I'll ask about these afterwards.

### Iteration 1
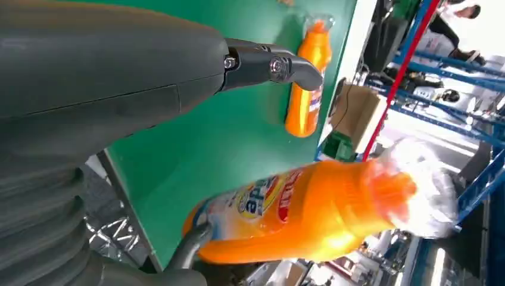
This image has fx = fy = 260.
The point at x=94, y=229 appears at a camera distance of 116 cm.

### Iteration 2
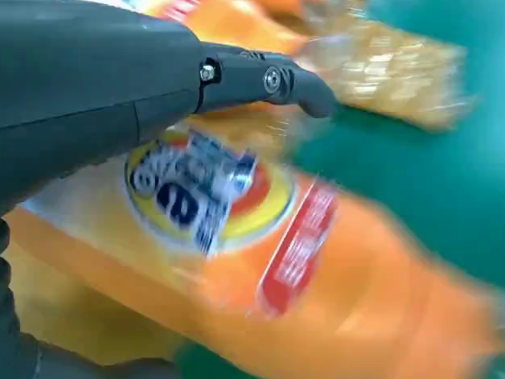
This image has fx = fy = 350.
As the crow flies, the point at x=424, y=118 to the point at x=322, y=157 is 10 cm.
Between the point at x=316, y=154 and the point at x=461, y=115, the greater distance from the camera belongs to the point at x=461, y=115.
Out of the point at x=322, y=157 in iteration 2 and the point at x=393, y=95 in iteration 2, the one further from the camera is the point at x=393, y=95 in iteration 2.
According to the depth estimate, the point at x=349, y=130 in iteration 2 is 27 cm from the camera.
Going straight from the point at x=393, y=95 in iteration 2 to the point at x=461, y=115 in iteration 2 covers 6 cm.
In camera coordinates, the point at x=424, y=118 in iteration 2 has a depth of 28 cm.
